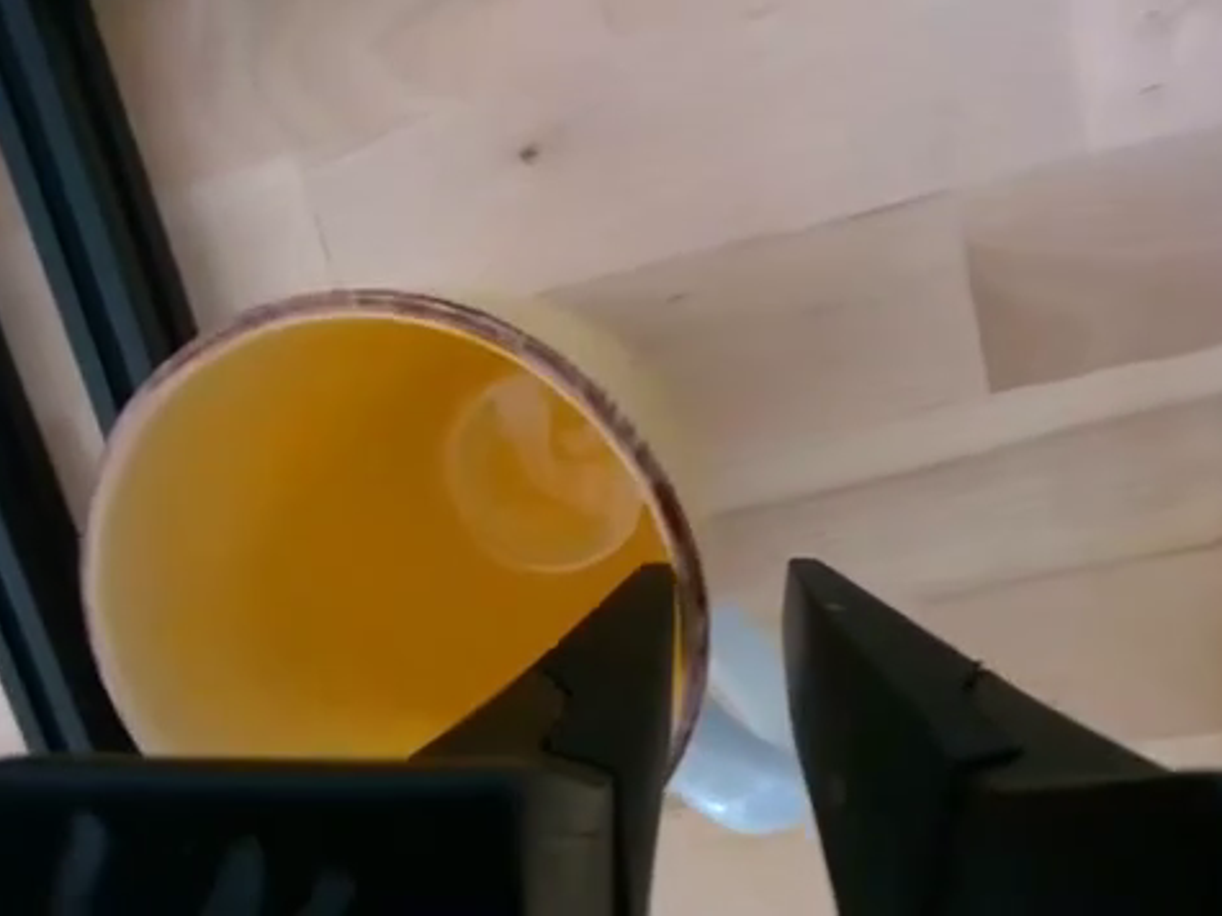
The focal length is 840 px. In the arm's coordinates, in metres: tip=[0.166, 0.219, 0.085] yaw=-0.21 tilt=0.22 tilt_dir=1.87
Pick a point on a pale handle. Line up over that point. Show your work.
Pale handle: pixel (757, 804)
Spot straight below the gripper: (733, 476)
Offset right in the image ≈ 0.005 m
Offset up in the image ≈ -0.040 m
Image right, in the arm's axes = (cos(yaw), sin(yaw)) = (cos(-0.21), sin(-0.21)) = (0.978, -0.208)
Image up, in the arm's axes = (-sin(yaw), cos(yaw)) = (0.208, 0.978)
Move = offset right × image right + offset up × image up = 0.005 × (0.978, -0.208) + (-0.040) × (0.208, 0.978) = (-0.003, -0.040) m
Target = tip + move = (0.166, 0.219) + (-0.003, -0.040) = (0.163, 0.179) m
Length of the move = √((-0.003)² + (-0.040)²) = 0.040 m
Lined up to begin with (within 0.02 m)? 0.040 ≥ 0.02, so no
